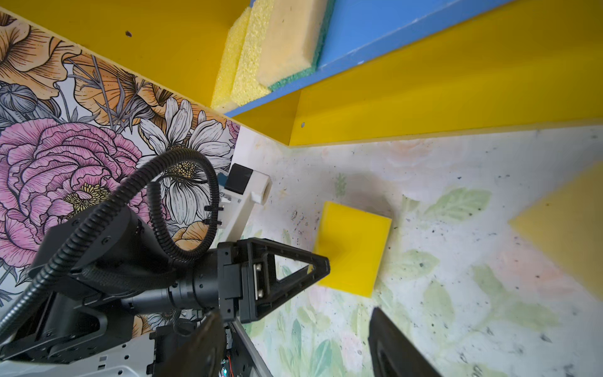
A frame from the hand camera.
> At what distance from the camera does the bright yellow sponge at (x=352, y=248) appear, in inches?
8.9 inches
> Which has more distance from the camera: the spot at pixel (x=114, y=265) or the spot at pixel (x=444, y=319)?
The spot at pixel (x=444, y=319)
> What's the length of the vector from the bright yellow sponge at (x=352, y=248) to the spot at pixel (x=364, y=54), in inches?
6.4 inches
> Is the spot at pixel (x=364, y=54) less than 2.2 inches from the camera? Reply YES or NO.
NO
> how far away is the spot at pixel (x=446, y=99) from the camera in this shot
Answer in inches.
8.3 inches
> Where along the depth axis is the spot at pixel (x=502, y=254), counting from the camera, in inches?
6.7 inches
> Say the depth of the spot at pixel (x=497, y=56). Answer in inches.
7.4 inches
> What's the straight distance from the spot at pixel (x=497, y=56) over to the spot at pixel (x=373, y=218), in inches?
6.8 inches
